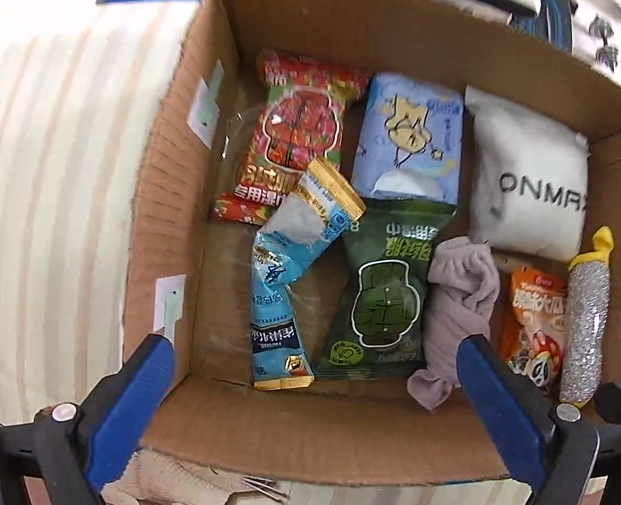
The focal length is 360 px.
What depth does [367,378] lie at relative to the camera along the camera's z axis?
22.7cm

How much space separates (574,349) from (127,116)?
1.249ft

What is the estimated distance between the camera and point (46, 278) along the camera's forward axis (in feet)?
0.786

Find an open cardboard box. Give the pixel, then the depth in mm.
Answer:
(171,163), 165 mm

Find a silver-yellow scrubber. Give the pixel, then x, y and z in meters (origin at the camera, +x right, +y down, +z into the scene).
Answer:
(584, 321), at (0.192, 0.052, 0.192)

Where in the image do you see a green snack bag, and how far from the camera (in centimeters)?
[378,292], 20.3 centimeters

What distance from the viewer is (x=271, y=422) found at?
0.183 metres

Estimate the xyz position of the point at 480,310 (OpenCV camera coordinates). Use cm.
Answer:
(10.9, 3.8, 20.7)

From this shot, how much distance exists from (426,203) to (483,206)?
4.2 centimetres

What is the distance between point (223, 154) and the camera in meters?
0.238

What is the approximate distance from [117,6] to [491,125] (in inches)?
13.52

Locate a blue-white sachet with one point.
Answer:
[280,280]

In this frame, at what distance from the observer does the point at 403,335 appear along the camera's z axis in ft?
0.686

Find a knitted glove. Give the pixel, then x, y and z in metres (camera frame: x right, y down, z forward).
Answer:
(177, 484), at (-0.115, 0.202, 0.243)

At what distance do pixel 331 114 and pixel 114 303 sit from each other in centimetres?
21.2

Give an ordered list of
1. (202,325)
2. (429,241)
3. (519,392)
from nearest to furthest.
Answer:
(519,392) < (429,241) < (202,325)

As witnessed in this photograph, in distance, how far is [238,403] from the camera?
0.201 meters

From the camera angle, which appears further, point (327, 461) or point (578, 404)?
point (578, 404)

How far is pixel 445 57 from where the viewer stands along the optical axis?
0.613 feet

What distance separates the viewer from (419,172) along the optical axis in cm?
21.2

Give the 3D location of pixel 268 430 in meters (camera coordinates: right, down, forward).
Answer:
(-0.023, 0.096, 0.173)

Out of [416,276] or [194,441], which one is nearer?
[194,441]

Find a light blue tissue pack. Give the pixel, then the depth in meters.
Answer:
(407,134), 0.212 meters
